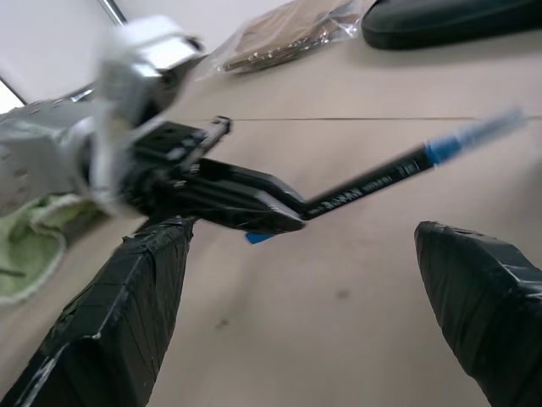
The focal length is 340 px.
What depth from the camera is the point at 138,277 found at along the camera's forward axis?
0.218ft

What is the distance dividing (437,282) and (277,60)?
0.50m

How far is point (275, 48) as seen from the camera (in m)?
0.51

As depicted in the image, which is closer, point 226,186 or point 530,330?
point 530,330

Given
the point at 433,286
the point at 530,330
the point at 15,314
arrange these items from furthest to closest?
1. the point at 15,314
2. the point at 433,286
3. the point at 530,330

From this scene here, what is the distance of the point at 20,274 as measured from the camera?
356 millimetres

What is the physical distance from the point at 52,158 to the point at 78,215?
224mm

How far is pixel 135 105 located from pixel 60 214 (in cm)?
28.5

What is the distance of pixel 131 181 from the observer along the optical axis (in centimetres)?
18.1

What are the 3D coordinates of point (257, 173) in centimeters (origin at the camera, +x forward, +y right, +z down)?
(18.4, -0.5, -1.7)

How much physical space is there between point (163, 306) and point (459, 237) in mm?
72

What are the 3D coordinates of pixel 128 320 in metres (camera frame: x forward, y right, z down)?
(0.061, -0.026, 0.022)

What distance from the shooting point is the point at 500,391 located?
0.212ft

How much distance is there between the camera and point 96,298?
0.200 ft

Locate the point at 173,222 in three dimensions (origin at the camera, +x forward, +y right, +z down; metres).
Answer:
(0.096, -0.027, 0.005)

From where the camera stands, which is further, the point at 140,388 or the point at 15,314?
the point at 15,314

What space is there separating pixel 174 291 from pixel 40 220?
14.48 inches

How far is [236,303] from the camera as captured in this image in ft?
0.61

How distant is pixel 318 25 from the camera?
19.17 inches

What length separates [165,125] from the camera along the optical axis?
196 mm

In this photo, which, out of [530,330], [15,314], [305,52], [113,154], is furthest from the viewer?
[305,52]

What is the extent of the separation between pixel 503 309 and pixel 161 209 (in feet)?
0.54

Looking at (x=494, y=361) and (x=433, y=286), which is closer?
(x=494, y=361)
